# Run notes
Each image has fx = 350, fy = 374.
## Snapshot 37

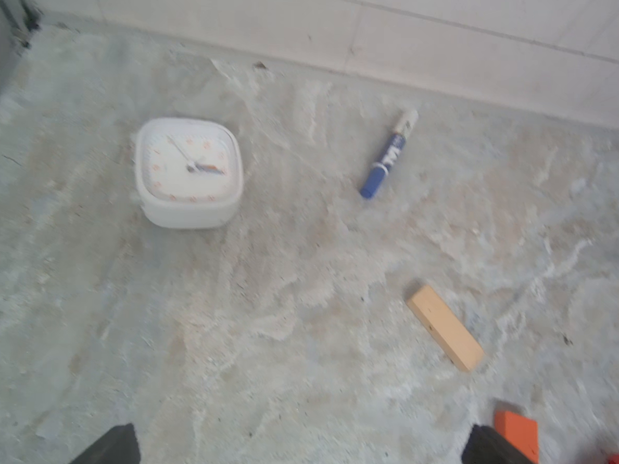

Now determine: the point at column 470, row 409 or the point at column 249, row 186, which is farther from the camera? point at column 249, row 186
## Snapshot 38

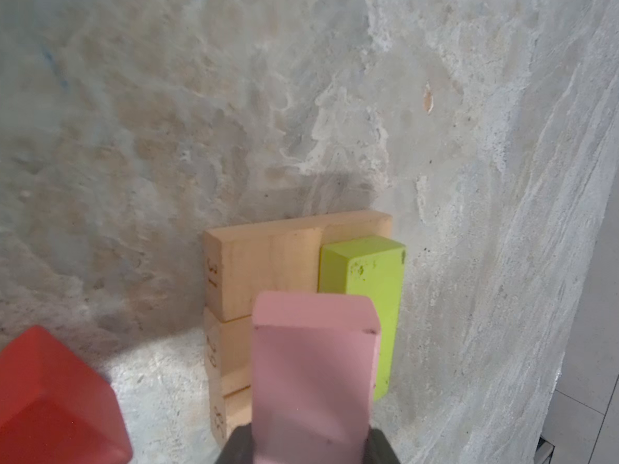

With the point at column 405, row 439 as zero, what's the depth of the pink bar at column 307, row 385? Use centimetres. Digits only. -14.8
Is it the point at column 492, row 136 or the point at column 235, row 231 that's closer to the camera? point at column 235, row 231
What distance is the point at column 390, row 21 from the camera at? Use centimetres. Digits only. 13.9
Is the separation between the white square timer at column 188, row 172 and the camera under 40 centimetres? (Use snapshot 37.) Yep.
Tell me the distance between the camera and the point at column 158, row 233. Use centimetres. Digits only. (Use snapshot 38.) 10.2
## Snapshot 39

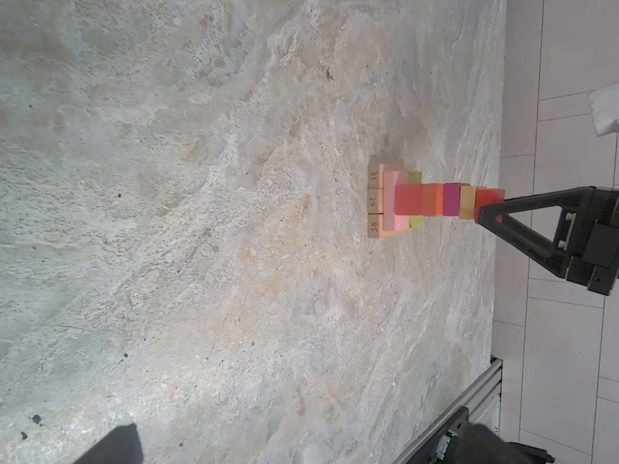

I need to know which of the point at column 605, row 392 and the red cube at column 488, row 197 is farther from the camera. point at column 605, row 392
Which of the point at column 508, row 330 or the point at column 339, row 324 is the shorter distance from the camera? point at column 339, row 324
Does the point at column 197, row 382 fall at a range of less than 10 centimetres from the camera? Nope.
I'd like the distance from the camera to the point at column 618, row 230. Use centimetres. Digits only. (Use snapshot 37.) 42.5
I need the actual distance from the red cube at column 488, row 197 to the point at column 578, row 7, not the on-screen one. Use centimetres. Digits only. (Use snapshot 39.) 56.8
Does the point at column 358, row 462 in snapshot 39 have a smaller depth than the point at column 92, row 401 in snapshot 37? Nope.
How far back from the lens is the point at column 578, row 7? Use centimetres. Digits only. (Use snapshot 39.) 67.1
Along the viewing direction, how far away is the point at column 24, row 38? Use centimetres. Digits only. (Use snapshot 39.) 17.0
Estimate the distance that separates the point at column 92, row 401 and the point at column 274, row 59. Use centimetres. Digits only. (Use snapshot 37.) 39.8
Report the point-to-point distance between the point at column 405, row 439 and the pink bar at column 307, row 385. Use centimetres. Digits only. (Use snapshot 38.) 18.7
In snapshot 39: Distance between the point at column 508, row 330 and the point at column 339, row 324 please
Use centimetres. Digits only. 58.5
